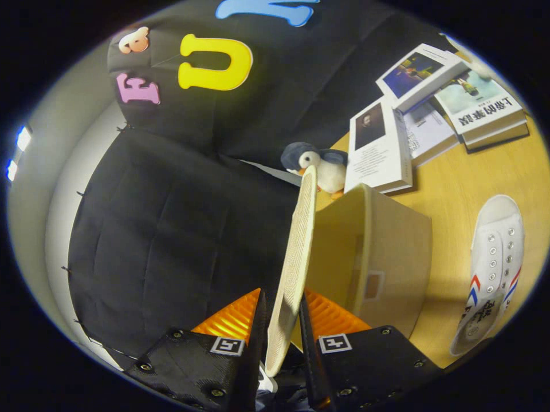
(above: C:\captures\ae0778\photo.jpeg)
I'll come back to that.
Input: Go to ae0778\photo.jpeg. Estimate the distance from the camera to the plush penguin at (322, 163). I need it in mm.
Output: 478 mm
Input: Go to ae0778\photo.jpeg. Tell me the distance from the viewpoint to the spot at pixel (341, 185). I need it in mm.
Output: 514 mm
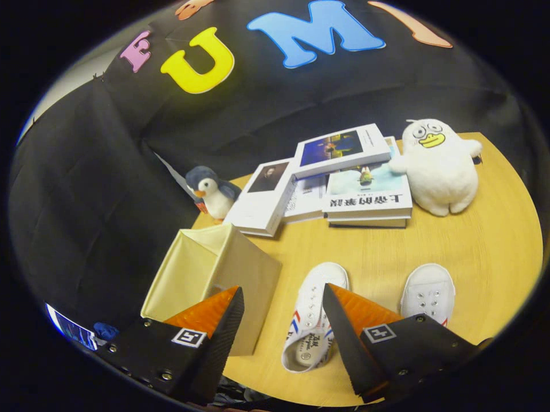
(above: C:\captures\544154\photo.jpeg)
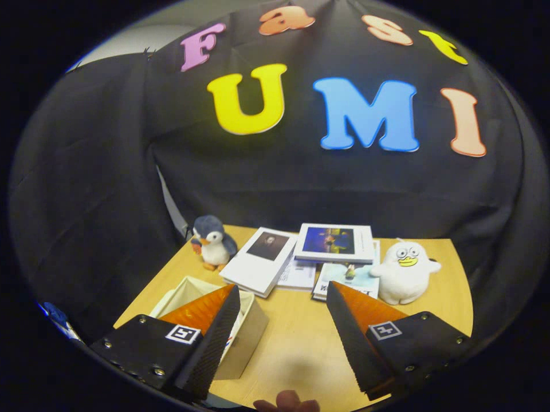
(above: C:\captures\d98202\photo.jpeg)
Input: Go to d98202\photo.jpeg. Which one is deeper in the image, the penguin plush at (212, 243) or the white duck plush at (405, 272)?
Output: the penguin plush
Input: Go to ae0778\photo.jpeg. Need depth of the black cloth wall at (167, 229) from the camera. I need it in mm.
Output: 935 mm
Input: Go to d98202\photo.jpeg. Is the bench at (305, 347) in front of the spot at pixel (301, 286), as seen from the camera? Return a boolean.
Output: true
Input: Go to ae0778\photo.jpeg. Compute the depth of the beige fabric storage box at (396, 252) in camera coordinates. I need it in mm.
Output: 182 mm
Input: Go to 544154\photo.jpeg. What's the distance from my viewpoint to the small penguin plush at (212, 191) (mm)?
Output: 552 mm
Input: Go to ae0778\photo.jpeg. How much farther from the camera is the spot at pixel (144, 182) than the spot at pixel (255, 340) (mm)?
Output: 896 mm
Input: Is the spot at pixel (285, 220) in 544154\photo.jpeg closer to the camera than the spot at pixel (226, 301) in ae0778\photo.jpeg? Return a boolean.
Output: true
